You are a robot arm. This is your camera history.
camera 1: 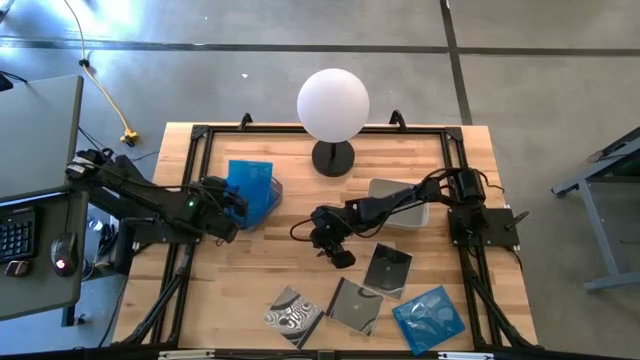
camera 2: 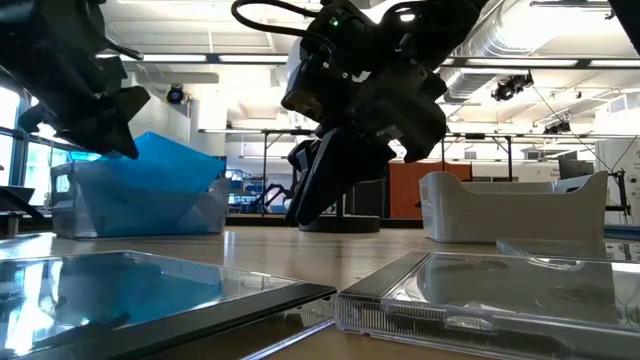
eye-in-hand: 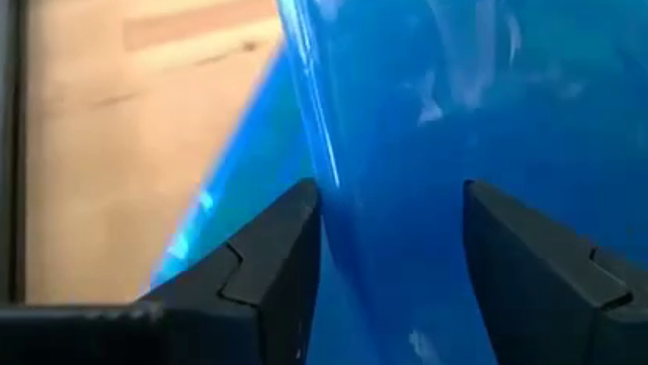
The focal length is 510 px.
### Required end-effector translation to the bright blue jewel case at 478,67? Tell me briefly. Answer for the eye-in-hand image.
Approximately 0.8 inches right, 0.9 inches up and 1.2 inches forward.

